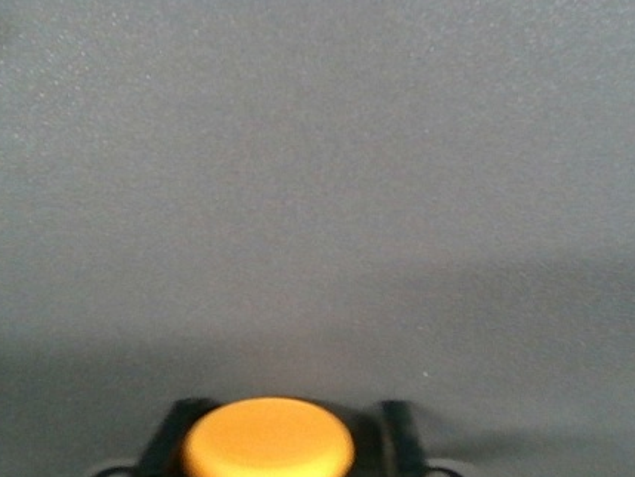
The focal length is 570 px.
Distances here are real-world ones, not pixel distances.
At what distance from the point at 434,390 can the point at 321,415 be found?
0.108ft

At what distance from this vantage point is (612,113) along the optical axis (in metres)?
0.145

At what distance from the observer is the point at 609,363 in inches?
6.04

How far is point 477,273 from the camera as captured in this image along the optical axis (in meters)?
0.151

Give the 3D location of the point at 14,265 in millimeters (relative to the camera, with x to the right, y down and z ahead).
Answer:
(-82, 7, 154)

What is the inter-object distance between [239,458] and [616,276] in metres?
0.106

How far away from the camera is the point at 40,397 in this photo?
6.23 inches

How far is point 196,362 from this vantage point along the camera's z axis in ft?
0.512

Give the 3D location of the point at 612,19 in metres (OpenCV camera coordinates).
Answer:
(0.074, -0.055, 0.142)

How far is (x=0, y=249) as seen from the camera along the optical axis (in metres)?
0.153

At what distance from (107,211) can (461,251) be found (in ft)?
0.308

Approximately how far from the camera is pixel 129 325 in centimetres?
15.5

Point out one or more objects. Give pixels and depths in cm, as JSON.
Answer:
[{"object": "orange-yellow button", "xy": [268, 449], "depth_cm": 13.1}]

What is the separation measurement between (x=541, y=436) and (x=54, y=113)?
15.6 centimetres

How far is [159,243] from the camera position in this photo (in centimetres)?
15.2
